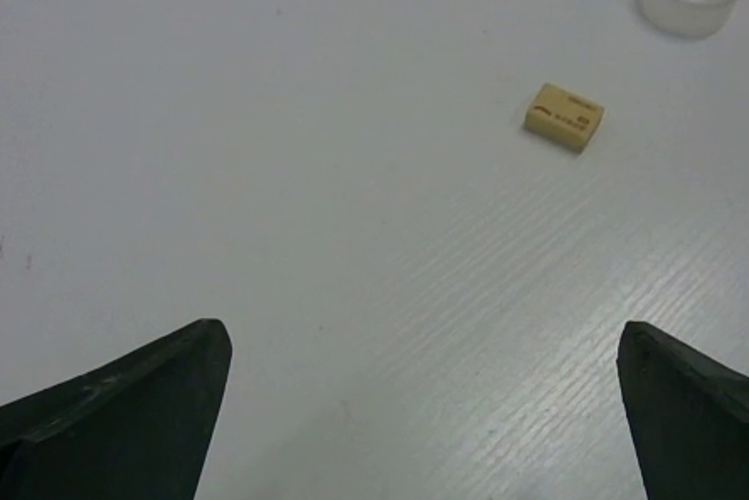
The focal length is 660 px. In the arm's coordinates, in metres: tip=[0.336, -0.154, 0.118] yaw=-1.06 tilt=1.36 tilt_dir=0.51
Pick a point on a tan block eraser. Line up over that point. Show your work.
Tan block eraser: at (566, 118)
Going straight down, the gripper lands at: (436, 446)
Error right in the picture ≈ 0.063 m
Error up in the picture ≈ 0.148 m
Picture right, in the arm's axes = (cos(yaw), sin(yaw)) = (cos(-1.06), sin(-1.06)) = (0.489, -0.872)
Picture up, in the arm's axes = (-sin(yaw), cos(yaw)) = (0.872, 0.489)
Move = error right · picture right + error up · picture up = 0.063 · (0.489, -0.872) + 0.148 · (0.872, 0.489) = (0.160, 0.017) m
Goal = tip + move = (0.336, -0.154) + (0.160, 0.017) = (0.496, -0.137) m
Distance to move = √(0.160² + 0.017²) = 0.161 m
Lined up to begin with (within 0.02 m)? 0.161 ≥ 0.02, so no
